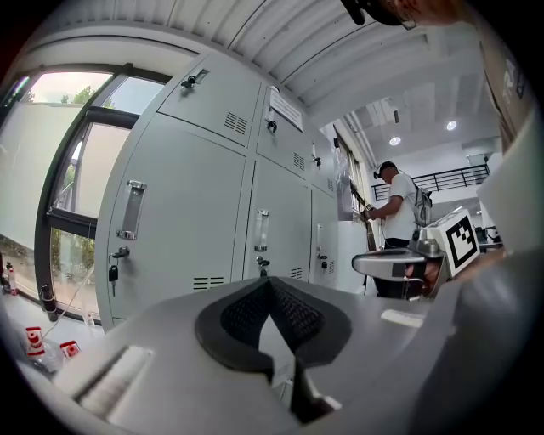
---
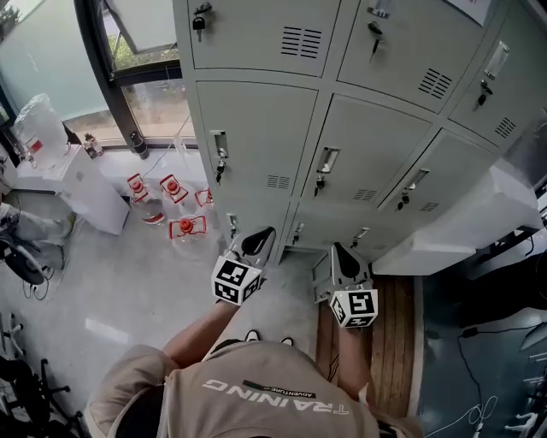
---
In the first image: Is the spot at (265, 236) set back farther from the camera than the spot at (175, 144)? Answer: Yes.
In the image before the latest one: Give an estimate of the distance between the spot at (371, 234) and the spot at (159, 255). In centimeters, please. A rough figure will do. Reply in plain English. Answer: Taking depth into account, the spot at (371, 234) and the spot at (159, 255) are 313 centimeters apart.
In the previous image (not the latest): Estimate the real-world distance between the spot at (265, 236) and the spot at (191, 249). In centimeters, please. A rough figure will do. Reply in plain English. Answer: The distance separating the spot at (265, 236) and the spot at (191, 249) is roughly 19 centimeters.
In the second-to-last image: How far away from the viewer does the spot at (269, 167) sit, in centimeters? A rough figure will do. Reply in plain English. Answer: The z-distance from the camera to the spot at (269, 167) is 39 centimeters.
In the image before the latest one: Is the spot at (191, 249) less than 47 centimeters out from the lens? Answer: Yes.
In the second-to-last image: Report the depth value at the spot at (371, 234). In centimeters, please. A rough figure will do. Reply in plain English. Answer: The spot at (371, 234) is at a depth of 229 centimeters.
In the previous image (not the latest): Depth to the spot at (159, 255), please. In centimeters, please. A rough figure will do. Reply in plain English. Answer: The spot at (159, 255) appears at a camera distance of 19 centimeters.
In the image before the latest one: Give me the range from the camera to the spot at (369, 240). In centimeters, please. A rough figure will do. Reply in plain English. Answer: The estimated depth of the spot at (369, 240) from the camera is 224 centimeters.
